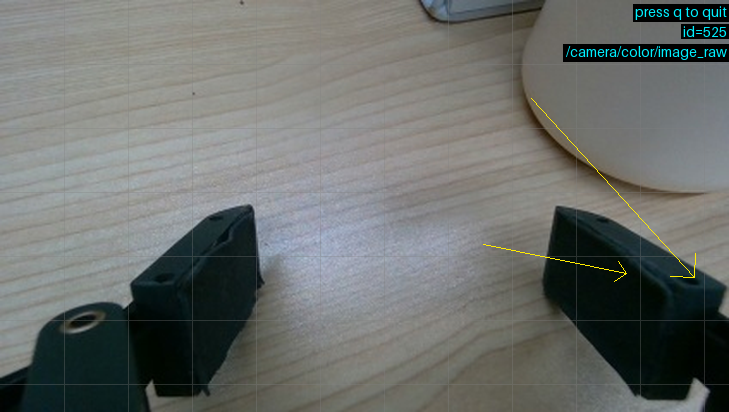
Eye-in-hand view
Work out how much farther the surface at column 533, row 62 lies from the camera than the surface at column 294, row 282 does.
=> about 2.0cm
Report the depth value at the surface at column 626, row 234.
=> about 7.3cm
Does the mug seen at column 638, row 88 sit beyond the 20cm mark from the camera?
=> nope
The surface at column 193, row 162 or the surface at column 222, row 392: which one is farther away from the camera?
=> the surface at column 193, row 162
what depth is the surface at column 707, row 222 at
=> about 11.1cm
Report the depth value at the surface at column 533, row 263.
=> about 10.6cm
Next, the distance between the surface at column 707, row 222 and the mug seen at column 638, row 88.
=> about 5.2cm
